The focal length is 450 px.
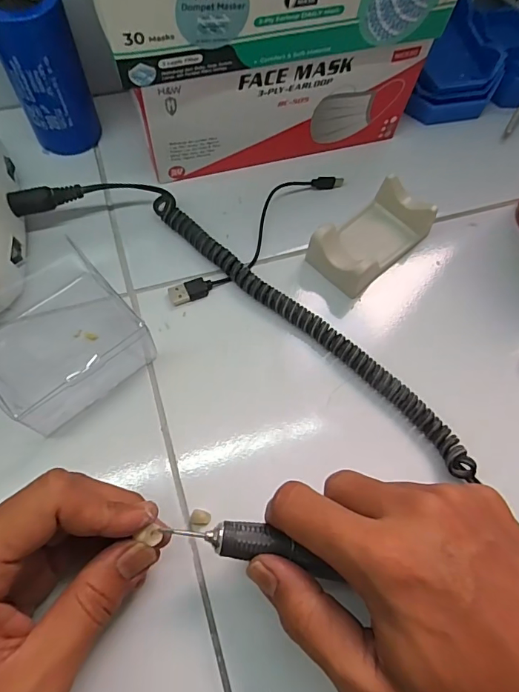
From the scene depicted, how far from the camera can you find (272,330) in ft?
0.984

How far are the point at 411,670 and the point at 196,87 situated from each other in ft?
1.256

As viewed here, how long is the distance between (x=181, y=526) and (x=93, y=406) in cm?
9.0

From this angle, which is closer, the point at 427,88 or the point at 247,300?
the point at 247,300

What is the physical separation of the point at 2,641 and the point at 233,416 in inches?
6.04

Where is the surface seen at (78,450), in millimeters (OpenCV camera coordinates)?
(-106, 61, 261)

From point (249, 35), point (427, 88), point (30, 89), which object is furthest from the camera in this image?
point (427, 88)

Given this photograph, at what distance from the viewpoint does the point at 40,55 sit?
28.1 cm

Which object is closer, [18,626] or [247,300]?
[18,626]

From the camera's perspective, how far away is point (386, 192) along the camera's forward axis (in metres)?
0.327

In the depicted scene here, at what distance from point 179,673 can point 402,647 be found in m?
0.122

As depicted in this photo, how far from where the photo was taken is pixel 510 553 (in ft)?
0.612

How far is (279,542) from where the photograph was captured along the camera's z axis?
21.3 cm

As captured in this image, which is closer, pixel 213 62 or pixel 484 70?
pixel 213 62

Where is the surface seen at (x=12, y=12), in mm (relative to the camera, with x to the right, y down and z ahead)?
(-147, -198, 266)

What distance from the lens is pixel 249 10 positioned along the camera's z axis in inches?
9.43

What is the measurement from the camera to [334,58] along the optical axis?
0.952ft

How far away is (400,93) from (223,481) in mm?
307

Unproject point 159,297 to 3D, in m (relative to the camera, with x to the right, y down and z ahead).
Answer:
(-0.069, -0.033, 0.307)

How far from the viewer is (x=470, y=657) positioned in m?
0.161

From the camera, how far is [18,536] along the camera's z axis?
174mm

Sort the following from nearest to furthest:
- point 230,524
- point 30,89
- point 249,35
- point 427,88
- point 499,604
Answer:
point 499,604, point 230,524, point 249,35, point 30,89, point 427,88

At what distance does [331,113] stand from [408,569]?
29.9 centimetres
